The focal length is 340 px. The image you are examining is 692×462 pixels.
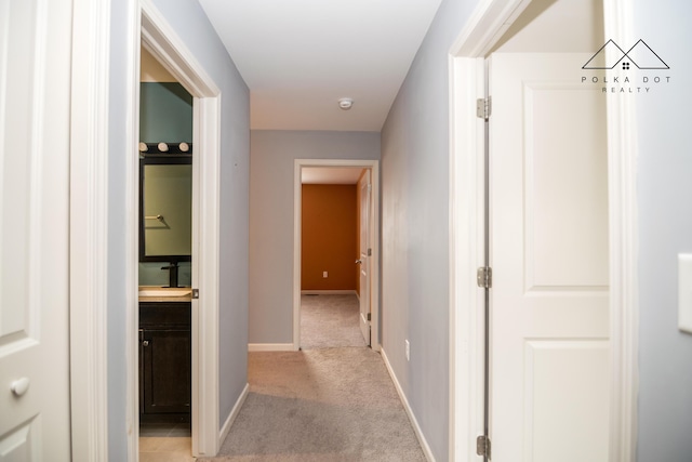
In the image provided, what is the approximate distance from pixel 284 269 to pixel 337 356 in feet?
3.50

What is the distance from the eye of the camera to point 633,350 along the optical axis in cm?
62

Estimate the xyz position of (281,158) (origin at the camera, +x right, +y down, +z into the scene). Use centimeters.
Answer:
(-71, -80, 373)

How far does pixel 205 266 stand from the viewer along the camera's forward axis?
1899mm

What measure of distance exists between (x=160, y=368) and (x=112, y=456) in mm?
1222

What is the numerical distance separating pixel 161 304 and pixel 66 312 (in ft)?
4.28

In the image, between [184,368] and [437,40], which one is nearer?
[437,40]

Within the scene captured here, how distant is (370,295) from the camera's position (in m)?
3.82

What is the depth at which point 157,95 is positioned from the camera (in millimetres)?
2502

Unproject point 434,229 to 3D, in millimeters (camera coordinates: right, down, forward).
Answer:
(466, -6, 1796)

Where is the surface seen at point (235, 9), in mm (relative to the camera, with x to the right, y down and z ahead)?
(-563, -1126, 1725)

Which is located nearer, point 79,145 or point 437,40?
point 79,145

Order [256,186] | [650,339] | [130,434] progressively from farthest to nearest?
[256,186] > [130,434] > [650,339]

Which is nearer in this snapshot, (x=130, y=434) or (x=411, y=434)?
(x=130, y=434)

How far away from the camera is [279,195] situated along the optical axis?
3.71 m

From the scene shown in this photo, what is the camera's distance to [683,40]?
0.60m

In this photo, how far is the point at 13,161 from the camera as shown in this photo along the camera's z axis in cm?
79

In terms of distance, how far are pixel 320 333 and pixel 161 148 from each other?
290 cm

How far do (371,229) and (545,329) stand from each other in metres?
2.51

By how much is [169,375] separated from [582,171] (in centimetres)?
247

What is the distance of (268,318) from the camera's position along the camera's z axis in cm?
368

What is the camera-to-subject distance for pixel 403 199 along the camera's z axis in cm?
258

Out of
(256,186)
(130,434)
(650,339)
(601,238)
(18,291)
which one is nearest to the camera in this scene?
(650,339)
